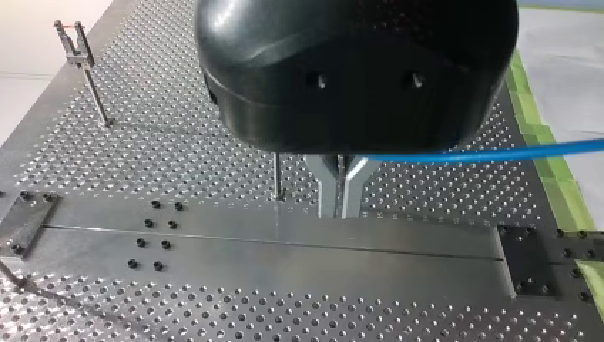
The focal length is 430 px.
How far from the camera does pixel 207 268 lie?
517 millimetres

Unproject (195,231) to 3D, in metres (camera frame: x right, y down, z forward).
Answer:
(-0.141, 0.060, 0.552)

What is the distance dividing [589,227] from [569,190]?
66 mm

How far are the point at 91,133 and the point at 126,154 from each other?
76mm

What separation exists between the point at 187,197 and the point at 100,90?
295 mm

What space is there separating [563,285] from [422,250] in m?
0.17

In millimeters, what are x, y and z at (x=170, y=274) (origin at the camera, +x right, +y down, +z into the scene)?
(-161, 106, 510)

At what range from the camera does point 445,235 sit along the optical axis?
56.2 cm

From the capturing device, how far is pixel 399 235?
1.833 ft

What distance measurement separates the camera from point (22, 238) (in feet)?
1.75

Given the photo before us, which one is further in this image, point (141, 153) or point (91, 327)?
point (141, 153)

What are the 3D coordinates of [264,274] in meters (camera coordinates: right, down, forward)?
(-0.051, 0.107, 0.516)

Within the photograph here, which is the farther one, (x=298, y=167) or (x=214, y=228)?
(x=298, y=167)

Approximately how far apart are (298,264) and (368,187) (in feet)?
0.53

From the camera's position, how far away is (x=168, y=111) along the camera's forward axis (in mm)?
705

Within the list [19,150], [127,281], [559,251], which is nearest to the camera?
[127,281]

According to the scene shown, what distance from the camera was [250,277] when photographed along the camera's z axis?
1.684 feet

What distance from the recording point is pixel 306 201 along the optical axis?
0.59 meters

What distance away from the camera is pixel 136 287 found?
49.8 cm

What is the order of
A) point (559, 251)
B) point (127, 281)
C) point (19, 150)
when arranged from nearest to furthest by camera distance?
point (127, 281), point (559, 251), point (19, 150)

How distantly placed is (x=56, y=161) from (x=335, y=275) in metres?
0.43

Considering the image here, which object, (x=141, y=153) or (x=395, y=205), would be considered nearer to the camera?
(x=395, y=205)

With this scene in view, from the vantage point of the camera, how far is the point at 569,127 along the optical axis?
0.72 m
